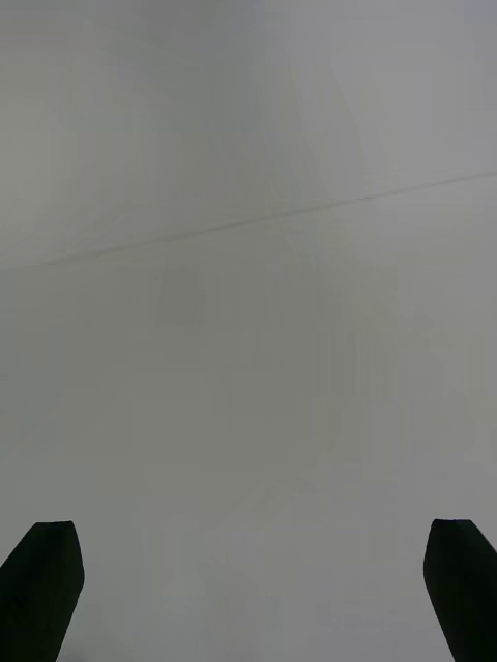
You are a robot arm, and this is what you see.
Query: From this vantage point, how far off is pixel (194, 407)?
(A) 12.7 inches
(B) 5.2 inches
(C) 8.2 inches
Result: (A)
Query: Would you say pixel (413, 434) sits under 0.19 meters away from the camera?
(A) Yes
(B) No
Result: (B)
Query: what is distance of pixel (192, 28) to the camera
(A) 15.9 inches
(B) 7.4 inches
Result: (A)
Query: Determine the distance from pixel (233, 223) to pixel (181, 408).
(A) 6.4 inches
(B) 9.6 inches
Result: (A)
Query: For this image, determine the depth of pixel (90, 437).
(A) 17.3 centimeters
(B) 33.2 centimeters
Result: (B)
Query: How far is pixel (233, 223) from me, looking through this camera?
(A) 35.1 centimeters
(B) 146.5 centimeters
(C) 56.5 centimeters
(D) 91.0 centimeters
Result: (A)
